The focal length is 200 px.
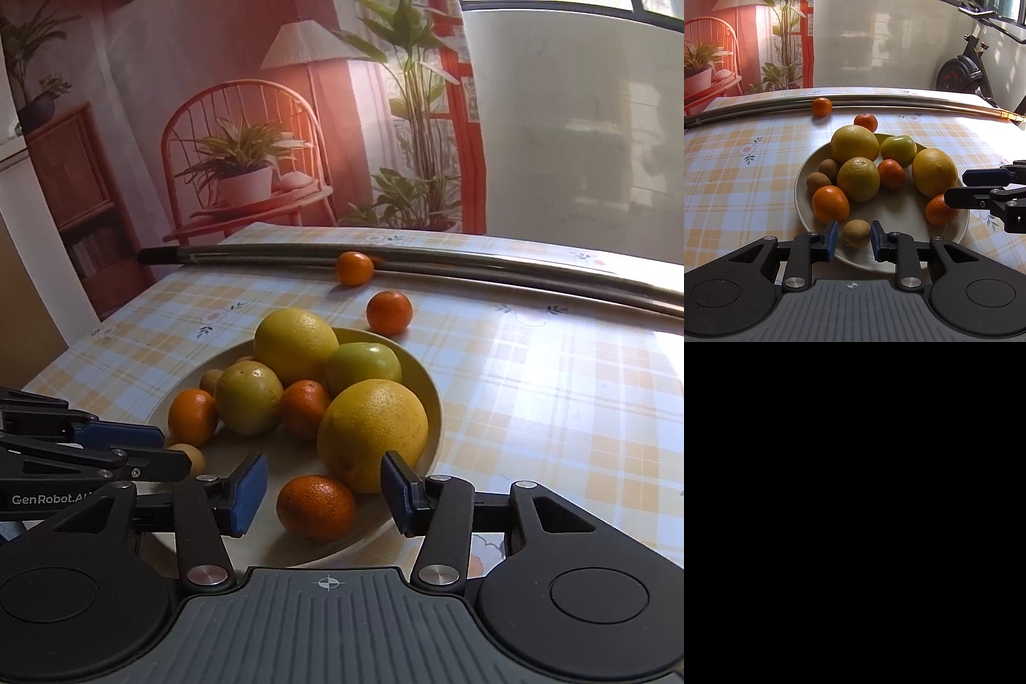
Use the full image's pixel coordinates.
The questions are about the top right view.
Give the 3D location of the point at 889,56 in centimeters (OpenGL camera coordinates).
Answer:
(26.3, 87.5, -129.6)

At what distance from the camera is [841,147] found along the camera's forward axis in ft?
0.732

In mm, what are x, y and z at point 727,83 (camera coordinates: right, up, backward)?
(-568, 399, -683)

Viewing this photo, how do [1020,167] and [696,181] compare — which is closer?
[1020,167]

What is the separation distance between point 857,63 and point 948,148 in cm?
125.2

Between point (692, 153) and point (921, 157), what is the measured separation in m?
0.373

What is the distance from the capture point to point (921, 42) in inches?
48.66

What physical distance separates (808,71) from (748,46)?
1.452ft

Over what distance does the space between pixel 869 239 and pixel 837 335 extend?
118mm

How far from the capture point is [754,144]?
28.9 cm

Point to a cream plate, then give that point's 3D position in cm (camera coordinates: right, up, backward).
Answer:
(801, 199), at (-5.4, -2.9, -19.2)

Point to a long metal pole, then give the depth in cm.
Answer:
(882,101), 39.6 cm

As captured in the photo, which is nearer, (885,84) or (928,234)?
(928,234)

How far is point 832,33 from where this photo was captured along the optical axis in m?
1.106

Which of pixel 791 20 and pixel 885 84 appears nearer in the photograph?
pixel 791 20

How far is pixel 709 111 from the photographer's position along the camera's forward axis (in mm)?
329

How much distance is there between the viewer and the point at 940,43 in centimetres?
123.7

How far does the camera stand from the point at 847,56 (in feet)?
4.098

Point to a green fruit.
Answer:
[898, 150]

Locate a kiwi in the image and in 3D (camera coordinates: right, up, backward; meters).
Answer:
(856,233), at (0.001, -0.049, -0.148)

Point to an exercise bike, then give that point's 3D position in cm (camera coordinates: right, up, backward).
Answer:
(961,71), at (72.1, 68.0, -106.6)

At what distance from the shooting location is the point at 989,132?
38.7 centimetres

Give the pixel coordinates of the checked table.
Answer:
(725, 171)
